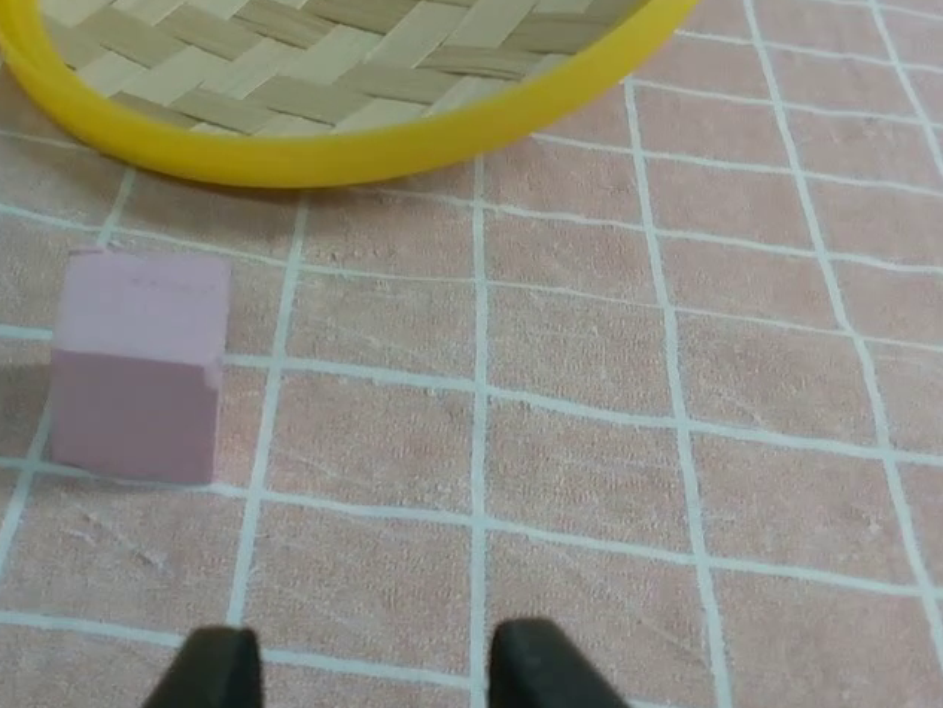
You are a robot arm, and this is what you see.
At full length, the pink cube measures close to 2 inches.
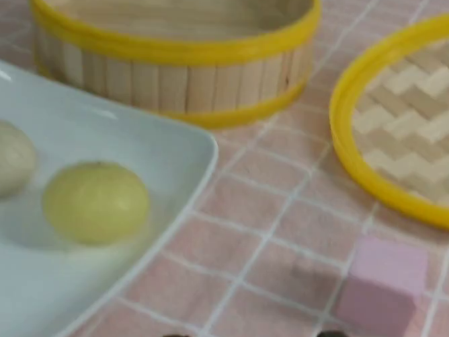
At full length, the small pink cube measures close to 2 inches.
